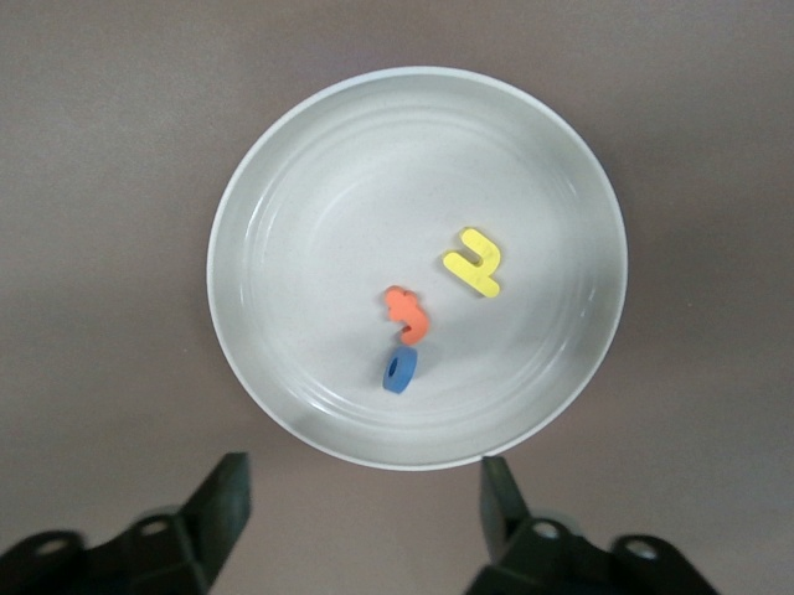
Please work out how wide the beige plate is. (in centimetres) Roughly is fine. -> Approx. 20 cm.
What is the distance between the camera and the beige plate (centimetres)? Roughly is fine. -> Approx. 23 cm.
